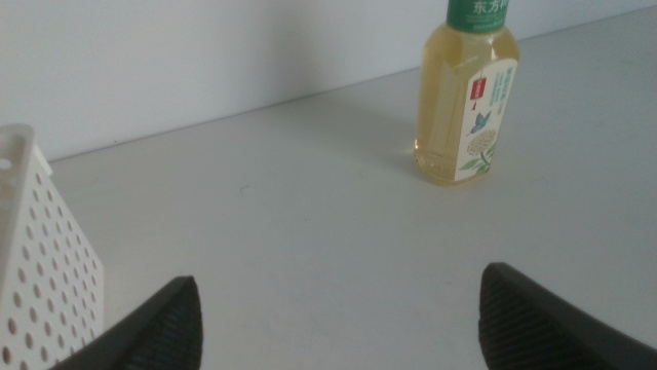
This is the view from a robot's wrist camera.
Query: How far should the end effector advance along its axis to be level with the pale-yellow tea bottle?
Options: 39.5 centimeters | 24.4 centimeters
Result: 24.4 centimeters
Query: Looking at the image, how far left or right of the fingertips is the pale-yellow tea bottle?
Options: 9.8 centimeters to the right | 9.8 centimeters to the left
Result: 9.8 centimeters to the right
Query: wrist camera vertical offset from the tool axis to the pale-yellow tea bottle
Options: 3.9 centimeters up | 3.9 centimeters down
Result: 3.9 centimeters up
